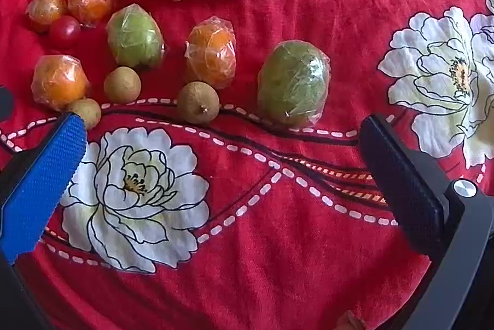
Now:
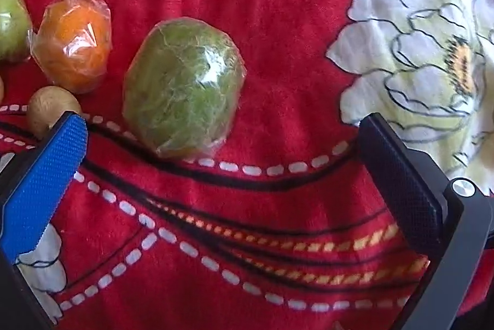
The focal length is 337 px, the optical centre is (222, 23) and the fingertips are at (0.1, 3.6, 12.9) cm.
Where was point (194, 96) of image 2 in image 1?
[310, 82]
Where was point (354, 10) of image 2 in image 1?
[393, 41]
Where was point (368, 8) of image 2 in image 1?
[402, 40]
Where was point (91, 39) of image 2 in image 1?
[231, 50]
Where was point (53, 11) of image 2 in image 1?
[202, 31]
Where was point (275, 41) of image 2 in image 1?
[346, 60]
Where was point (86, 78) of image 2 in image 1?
[224, 77]
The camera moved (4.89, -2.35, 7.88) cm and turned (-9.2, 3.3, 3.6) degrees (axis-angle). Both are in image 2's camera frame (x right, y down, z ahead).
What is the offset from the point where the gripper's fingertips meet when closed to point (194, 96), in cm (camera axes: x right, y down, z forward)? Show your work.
Match in image 1: (310, 82)
Lens distortion: small
Corrected for the turn = (310, 82) rotated by (9.2, -3.3, -3.6) degrees = (290, 22)
Shift in x = 290 - 194 = 96 px
Pixels from centre = 290 - 222 = 68 px
Depth = (focal length · move right - pixels from centre · move ahead) / shift = (337 · 4.89 - 68 · 7.88) / 96 = (1647.93 - 535.84) / 96 = 1112.09 / 96 = 11.6 cm
Right of the camera = (x - centre x) · depth / focal length = (194 - 222) · 11.6 / 337 = -1.0 cm
Down from the camera = (y - centre y) · depth / focal length = (96 - 23) · 11.6 / 337 = 2.5 cm
From the fingertips = (right, down, depth) - fingertips = (-1.0, 2.5, 11.6) - (0.1, 3.6, 12.9) = (-1.1, -1.1, -1.3) cm
If I closed now, would that point be between the fingertips? maybe
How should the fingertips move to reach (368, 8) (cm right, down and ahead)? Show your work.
Match in image 1: (402, 40)
Lens distortion: too large to triangulate
Depth by eye ≈ 14.0 cm
Right of the camera ≈ 6.5 cm
Down from the camera ≈ -0.7 cm
From the fingertips = (right, down, depth) - fingertips = (6.5, -0.7, 14.0) - (0.1, 3.6, 12.9) = (6.4, -4.3, 1.1) cm
If I closed now, would that point be between the fingertips? no
